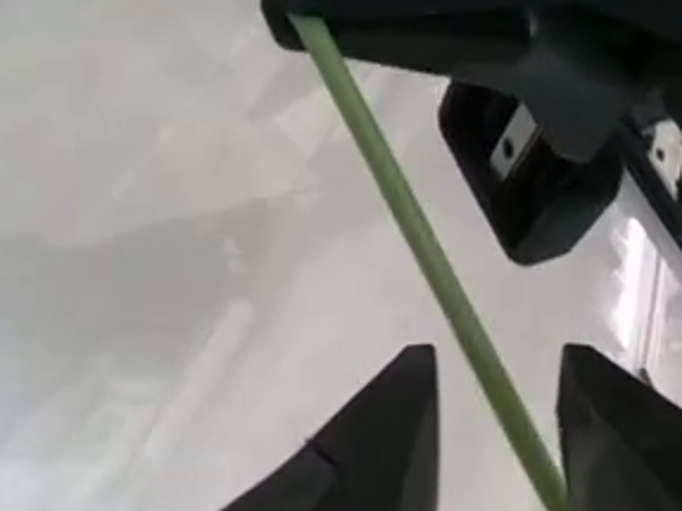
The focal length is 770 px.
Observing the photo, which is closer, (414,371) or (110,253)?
(414,371)

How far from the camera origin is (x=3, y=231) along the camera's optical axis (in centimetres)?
22.6

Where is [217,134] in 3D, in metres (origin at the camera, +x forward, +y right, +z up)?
(0.288, -0.044, 0.044)

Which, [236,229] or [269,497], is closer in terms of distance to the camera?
[269,497]

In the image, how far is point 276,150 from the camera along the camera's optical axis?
307 mm

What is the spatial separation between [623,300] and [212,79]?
1.017 ft

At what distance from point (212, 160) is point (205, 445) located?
0.329 ft

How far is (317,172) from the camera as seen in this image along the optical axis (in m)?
0.32

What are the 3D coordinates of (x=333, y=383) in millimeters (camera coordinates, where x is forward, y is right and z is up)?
(295, -2, -49)

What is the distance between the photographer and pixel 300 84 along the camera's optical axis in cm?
32.4

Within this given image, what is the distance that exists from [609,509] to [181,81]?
0.24 metres

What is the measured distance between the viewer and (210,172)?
0.28 metres

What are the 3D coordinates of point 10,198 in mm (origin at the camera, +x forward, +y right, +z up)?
(230, -93, 16)

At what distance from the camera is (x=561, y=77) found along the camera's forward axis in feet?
0.52

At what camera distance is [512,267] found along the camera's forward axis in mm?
399

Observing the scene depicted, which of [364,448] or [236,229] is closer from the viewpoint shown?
[364,448]

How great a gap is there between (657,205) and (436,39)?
45.7 cm

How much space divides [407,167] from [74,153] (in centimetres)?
15.9

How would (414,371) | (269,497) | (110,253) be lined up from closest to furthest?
(269,497) → (414,371) → (110,253)

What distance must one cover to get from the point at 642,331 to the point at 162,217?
0.35 metres

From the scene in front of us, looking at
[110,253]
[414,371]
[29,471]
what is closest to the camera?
[414,371]

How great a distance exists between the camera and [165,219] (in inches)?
10.37

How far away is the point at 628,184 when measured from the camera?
0.53 meters
